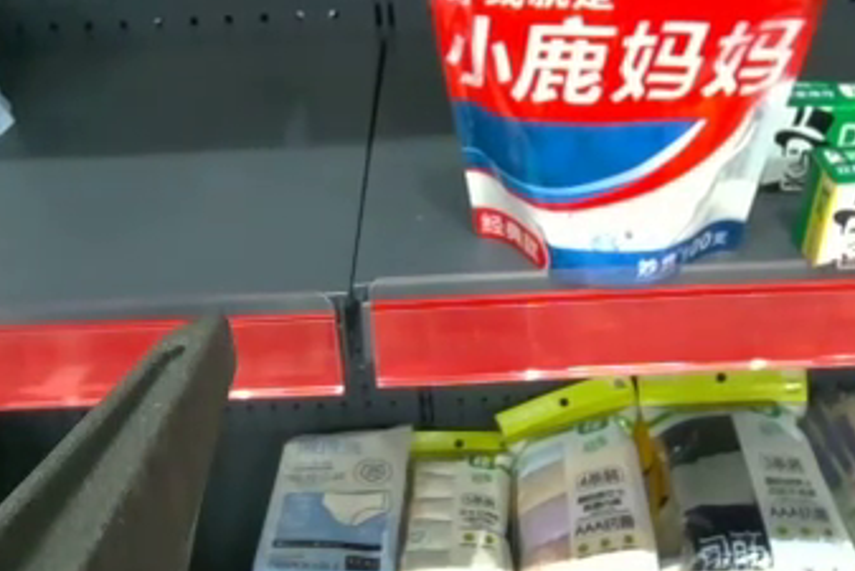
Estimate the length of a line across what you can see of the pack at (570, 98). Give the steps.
Physical span ~ 13.2 cm
Edge pixels: (450, 98), (785, 98)
Span in pixels = 785 - 450 = 335 px
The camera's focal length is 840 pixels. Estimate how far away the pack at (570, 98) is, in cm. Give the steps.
Depth = focal length * physical span / span in pixels = 840 * 13.2 / 335 = 33.1 cm
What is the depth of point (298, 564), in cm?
70.8
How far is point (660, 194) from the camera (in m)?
0.34
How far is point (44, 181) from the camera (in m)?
0.46
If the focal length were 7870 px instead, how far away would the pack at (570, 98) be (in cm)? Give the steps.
Depth = focal length * physical span / span in pixels = 7870 * 13.2 / 335 = 310.1 cm
